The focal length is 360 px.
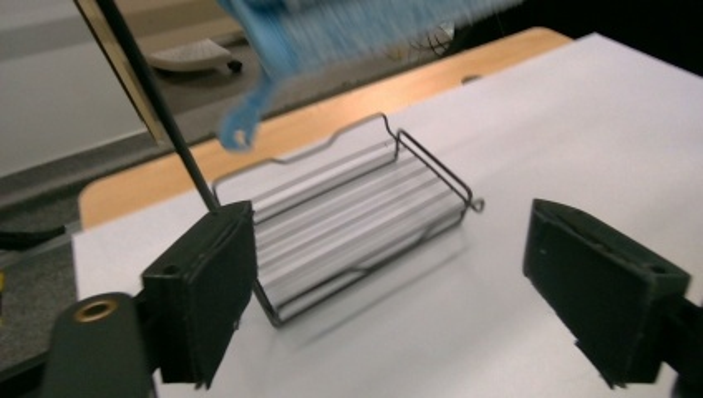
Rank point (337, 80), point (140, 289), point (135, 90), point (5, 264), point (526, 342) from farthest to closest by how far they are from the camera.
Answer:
1. point (337, 80)
2. point (135, 90)
3. point (5, 264)
4. point (140, 289)
5. point (526, 342)

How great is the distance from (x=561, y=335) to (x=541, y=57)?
1.504 ft

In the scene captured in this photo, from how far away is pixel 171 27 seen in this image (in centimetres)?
118.5

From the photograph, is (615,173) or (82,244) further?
(615,173)

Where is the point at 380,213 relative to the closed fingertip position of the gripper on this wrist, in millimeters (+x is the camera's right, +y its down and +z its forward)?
(19, 6, 249)

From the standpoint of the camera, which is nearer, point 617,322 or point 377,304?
point 617,322

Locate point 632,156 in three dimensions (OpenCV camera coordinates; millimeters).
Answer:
(323, -49, 410)

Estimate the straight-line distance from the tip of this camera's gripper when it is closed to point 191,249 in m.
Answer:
0.06

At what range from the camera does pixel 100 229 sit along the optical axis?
1.154 feet

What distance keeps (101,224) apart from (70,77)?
1.04 m

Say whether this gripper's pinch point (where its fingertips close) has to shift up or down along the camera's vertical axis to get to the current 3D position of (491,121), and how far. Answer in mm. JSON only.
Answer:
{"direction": "up", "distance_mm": 106}

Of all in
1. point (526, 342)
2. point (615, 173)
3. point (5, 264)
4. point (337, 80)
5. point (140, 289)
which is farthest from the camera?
point (337, 80)

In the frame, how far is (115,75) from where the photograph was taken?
1.16m

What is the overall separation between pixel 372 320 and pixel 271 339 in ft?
0.26

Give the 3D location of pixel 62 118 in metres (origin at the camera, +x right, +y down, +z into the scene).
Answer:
(-0.936, -0.261, 1.153)

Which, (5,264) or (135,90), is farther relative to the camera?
(135,90)

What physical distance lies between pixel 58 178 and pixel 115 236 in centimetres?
119.7

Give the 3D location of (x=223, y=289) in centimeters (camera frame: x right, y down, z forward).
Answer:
(-2.6, 1.8, 7.4)

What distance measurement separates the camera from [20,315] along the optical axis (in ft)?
3.11

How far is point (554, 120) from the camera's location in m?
0.46

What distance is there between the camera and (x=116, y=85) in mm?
1176

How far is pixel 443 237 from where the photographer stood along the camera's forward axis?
0.34 m

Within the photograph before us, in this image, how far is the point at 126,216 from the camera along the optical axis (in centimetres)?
36.3

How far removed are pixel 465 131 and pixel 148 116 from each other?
1.25m

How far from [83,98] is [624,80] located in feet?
4.65

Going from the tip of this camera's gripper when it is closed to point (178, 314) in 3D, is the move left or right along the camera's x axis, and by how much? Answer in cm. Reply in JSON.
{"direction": "left", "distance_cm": 4.0}

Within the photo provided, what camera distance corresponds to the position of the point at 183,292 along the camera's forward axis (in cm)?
6.1
